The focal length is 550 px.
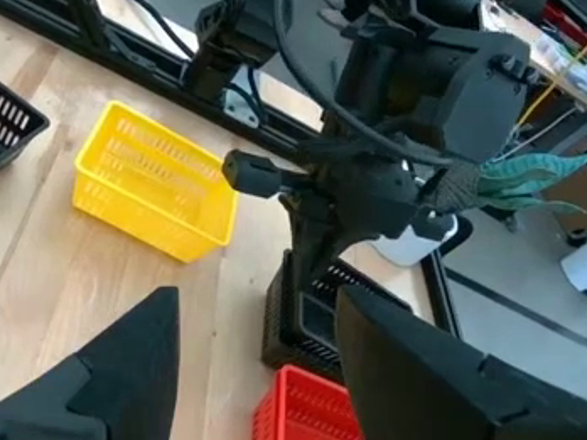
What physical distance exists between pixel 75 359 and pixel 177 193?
507 millimetres

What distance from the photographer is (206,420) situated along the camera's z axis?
42.8 centimetres

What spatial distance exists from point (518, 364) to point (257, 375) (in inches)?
87.40

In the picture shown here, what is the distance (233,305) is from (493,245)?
2.710 metres

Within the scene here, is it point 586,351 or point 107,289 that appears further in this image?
point 586,351

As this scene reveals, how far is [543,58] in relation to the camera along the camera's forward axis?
2.582 metres

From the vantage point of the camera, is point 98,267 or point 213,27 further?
point 213,27

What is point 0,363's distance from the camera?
1.158 ft

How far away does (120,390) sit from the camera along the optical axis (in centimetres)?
6.1

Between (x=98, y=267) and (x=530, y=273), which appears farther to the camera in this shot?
(x=530, y=273)

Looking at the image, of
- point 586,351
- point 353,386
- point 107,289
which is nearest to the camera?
point 353,386

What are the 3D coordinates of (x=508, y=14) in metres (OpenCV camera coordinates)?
(0.997, -0.974, 2.760)

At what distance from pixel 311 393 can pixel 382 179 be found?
0.183 m

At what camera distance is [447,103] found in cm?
33.5

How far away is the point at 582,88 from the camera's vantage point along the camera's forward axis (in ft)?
8.566

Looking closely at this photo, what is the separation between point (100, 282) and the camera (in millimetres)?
443

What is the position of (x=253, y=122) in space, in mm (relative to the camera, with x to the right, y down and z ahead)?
(-53, -125, 700)

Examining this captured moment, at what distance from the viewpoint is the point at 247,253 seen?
574 mm

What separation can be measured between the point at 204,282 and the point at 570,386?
8.219 ft

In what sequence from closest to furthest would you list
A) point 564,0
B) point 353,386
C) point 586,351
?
point 353,386 < point 586,351 < point 564,0

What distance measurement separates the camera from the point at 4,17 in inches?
22.42

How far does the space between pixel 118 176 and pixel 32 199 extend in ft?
0.323

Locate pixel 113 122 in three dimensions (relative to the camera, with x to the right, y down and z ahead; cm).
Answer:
(-17.7, -9.6, 51.7)
